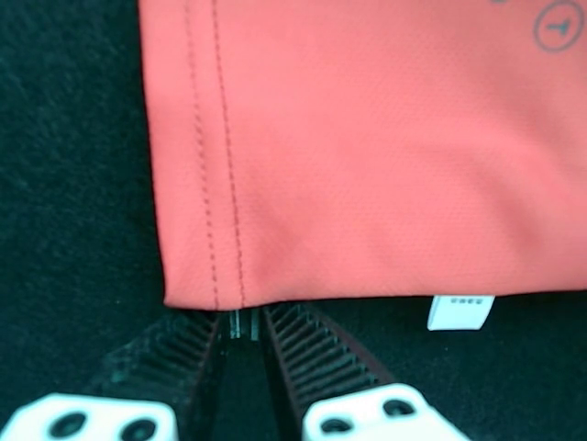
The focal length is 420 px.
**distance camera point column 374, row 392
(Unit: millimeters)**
~77 mm

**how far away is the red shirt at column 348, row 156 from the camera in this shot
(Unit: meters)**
~0.108 m

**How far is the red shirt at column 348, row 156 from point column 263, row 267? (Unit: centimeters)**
~3.6 cm

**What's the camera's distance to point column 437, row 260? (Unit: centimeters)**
~11.1 cm

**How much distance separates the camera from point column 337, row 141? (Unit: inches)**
~4.2 in

